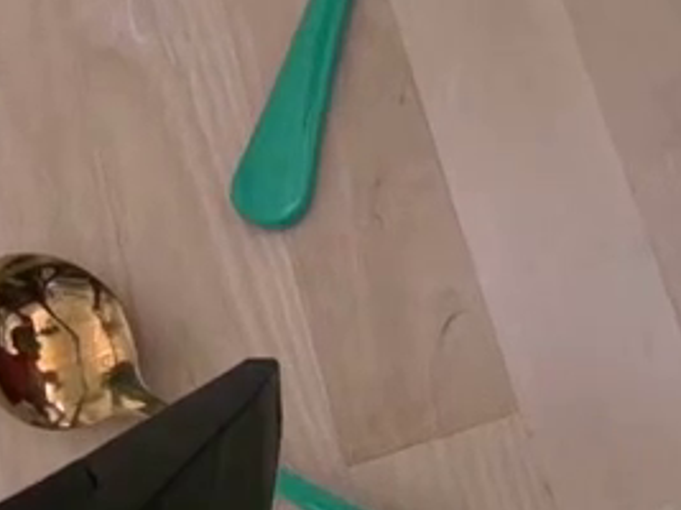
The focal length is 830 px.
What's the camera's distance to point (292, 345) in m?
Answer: 0.227
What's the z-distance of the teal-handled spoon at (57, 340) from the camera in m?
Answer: 0.226
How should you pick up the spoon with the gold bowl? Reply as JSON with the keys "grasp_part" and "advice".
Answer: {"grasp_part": "handle", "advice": "Close your fingers across the narrow handle and grip gently so the shiny bowl isn't scratched."}
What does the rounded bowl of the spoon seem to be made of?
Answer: Polished gold-coloured metal
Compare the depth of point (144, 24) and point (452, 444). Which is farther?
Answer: point (144, 24)
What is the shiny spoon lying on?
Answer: A wooden surface
